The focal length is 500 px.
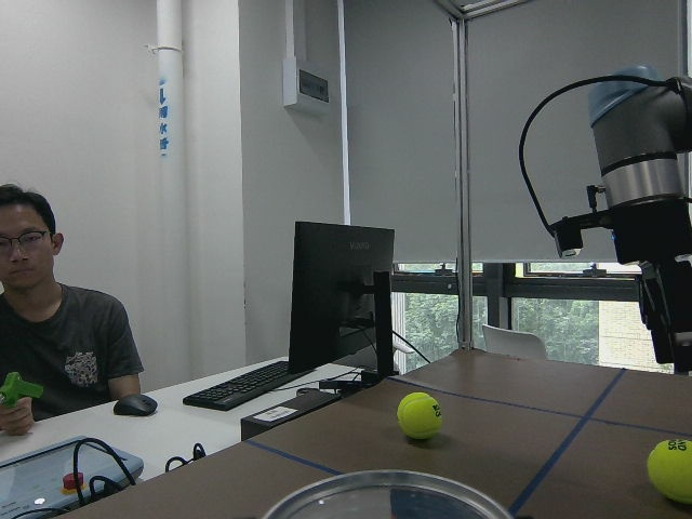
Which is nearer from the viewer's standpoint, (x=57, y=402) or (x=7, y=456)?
(x=7, y=456)

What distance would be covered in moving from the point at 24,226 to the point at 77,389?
0.43 metres

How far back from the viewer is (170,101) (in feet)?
8.14

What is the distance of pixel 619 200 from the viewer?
0.53 m

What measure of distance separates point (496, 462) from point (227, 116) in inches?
83.87

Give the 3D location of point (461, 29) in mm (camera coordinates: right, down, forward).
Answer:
(327, -659, 1425)

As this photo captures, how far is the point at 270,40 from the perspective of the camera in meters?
2.52

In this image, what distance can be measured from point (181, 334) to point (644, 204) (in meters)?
2.38

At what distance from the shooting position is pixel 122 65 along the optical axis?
2.47 metres

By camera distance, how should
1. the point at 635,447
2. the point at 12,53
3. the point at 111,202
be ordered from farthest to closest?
the point at 111,202 → the point at 12,53 → the point at 635,447

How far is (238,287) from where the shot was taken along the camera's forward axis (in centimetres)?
241.6

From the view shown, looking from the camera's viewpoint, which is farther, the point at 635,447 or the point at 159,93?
the point at 159,93

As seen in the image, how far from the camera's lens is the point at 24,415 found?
1075 millimetres

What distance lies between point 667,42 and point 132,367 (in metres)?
2.04

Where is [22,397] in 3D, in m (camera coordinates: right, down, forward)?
(-0.701, 0.294, 1.081)

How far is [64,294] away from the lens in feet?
4.33

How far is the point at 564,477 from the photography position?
62.6cm

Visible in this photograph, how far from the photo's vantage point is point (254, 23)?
7.971ft

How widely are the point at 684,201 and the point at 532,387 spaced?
1.954 ft

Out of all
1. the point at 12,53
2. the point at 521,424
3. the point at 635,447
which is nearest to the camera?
the point at 635,447

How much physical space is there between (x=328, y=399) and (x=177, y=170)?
1.81 metres

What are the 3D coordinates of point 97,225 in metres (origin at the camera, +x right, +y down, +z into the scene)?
(-1.186, -0.173, 2.399)

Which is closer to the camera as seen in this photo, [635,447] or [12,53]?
[635,447]
